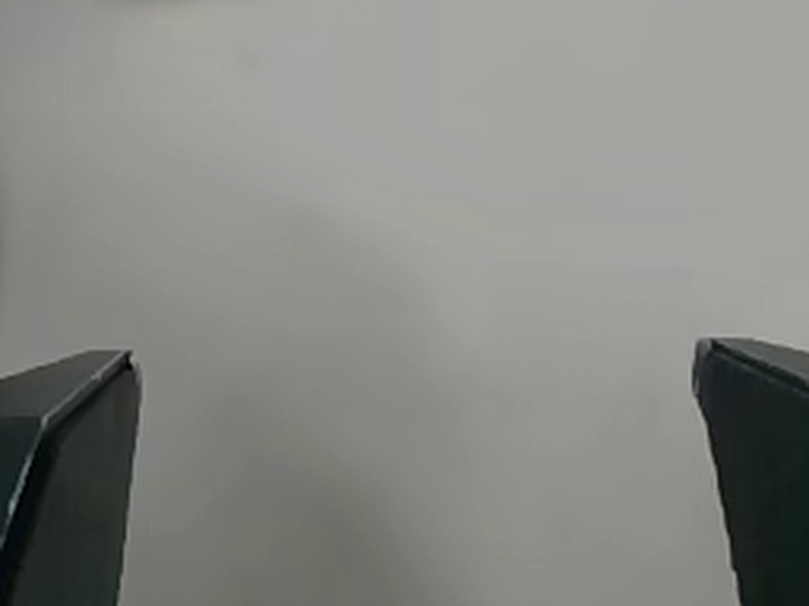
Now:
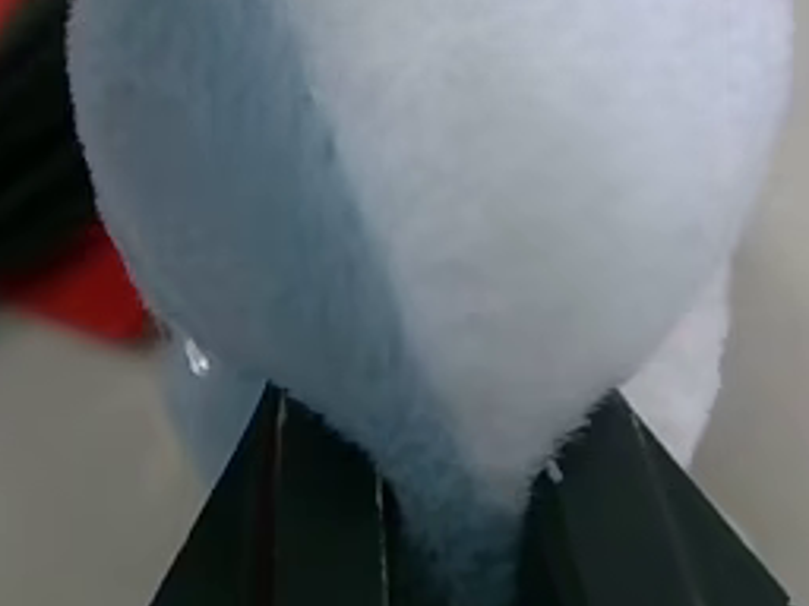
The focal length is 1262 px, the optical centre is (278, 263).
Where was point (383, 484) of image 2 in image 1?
on the gripper
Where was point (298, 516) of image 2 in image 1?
on the gripper
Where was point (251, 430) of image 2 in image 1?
on the gripper
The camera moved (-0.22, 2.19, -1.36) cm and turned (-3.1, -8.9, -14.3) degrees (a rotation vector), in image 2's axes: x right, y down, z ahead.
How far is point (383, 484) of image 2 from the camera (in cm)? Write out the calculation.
Match in image 1: it moves with the camera, so can't triangulate
Depth ~ 6.9 cm
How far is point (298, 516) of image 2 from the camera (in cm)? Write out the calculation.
Match in image 1: it moves with the camera, so can't triangulate
Depth ~ 6.6 cm
